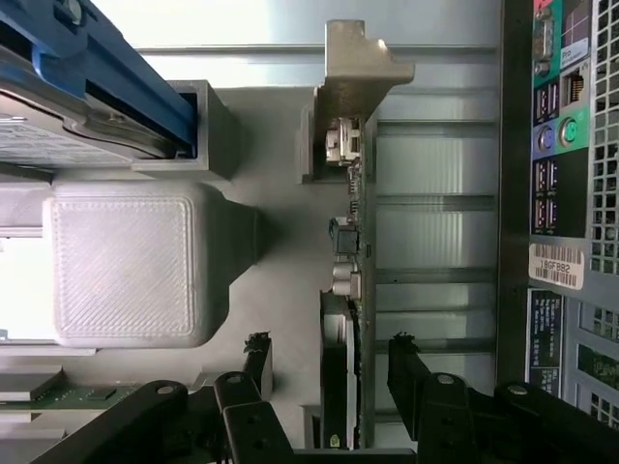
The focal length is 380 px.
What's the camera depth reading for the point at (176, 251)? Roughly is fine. ~6 cm.
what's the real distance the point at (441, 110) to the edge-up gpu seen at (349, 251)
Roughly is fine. ~12 cm.
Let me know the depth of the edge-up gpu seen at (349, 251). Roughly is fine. ~13 cm.
